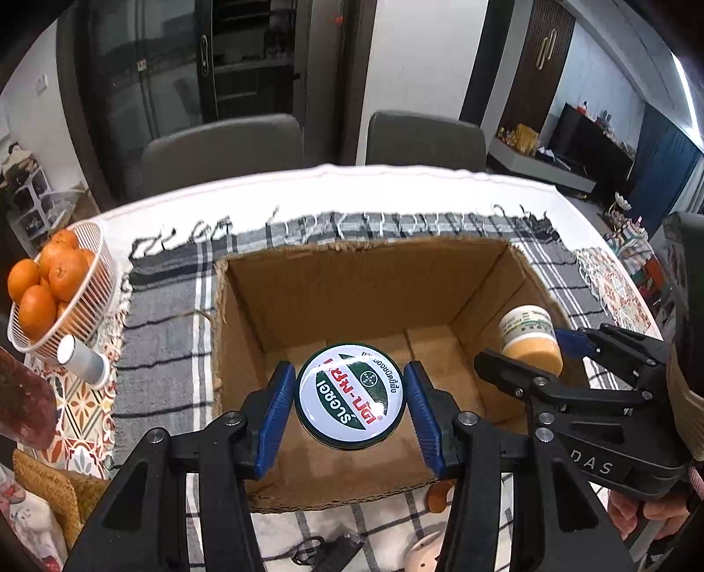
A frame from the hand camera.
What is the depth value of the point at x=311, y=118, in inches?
50.9 inches.
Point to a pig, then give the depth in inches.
I can't answer that: there isn't a pig in the photo.
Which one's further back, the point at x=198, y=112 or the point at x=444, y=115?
The point at x=444, y=115.
